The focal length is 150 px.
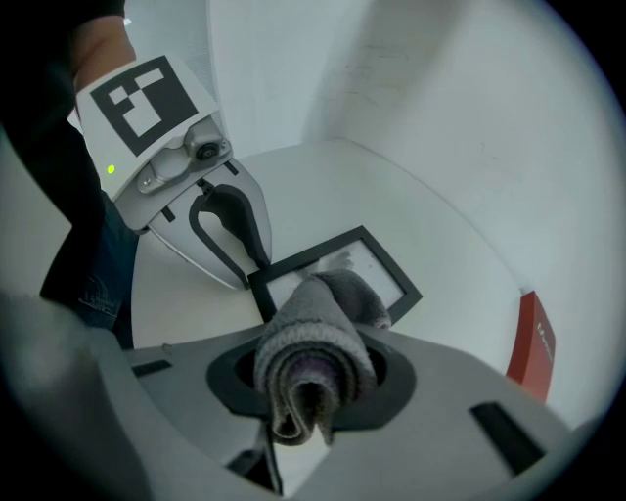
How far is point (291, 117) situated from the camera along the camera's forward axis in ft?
1.937

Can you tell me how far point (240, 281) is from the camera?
0.127m

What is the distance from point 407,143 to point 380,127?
0.091 m

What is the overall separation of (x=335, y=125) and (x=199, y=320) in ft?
2.104

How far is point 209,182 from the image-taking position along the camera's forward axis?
0.107 meters

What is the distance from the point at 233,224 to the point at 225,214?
15 mm

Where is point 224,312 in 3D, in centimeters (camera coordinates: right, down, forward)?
(-9.4, 6.7, 13.3)

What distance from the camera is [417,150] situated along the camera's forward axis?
0.275 m

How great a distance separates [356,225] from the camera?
20.7 centimetres

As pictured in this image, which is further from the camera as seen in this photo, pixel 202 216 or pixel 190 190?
pixel 202 216

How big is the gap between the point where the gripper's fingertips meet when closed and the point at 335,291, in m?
0.035

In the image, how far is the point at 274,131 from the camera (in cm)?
73.3

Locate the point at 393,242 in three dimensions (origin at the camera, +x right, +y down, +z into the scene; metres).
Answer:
(0.112, -0.009, 0.193)

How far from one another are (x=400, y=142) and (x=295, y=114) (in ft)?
1.781

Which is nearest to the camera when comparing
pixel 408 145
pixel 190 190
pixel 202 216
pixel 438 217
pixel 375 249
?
pixel 190 190

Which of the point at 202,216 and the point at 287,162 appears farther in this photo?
the point at 287,162

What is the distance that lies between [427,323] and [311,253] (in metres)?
0.158

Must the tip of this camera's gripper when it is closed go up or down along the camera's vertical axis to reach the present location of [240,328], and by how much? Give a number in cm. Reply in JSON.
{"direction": "down", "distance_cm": 2.5}

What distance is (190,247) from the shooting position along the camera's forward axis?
96 millimetres

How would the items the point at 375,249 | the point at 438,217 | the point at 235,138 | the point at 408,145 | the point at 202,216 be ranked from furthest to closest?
the point at 235,138, the point at 408,145, the point at 438,217, the point at 202,216, the point at 375,249

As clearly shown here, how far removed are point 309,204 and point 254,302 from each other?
161 millimetres

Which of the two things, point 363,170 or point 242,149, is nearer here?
point 363,170

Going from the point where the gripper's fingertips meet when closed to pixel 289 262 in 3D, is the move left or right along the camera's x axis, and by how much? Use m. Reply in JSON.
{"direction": "left", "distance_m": 0.021}

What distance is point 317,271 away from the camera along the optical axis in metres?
0.159

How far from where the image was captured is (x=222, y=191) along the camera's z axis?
0.389 feet

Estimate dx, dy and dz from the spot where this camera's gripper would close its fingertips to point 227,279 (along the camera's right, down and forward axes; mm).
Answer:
(-70, -26, 12)

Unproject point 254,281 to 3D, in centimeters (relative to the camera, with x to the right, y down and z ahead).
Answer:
(-6.3, 3.5, 14.9)
